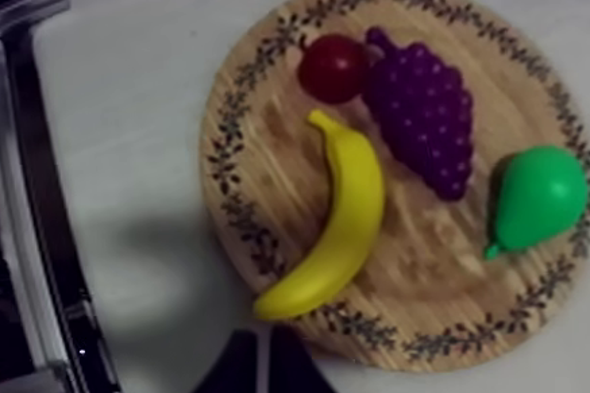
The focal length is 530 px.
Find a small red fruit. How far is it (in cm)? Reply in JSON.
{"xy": [332, 66], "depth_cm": 33.3}
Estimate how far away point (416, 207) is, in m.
0.355
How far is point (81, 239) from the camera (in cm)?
33.7
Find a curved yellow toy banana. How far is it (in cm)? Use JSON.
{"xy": [344, 215], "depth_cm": 31.4}
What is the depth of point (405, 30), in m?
0.376
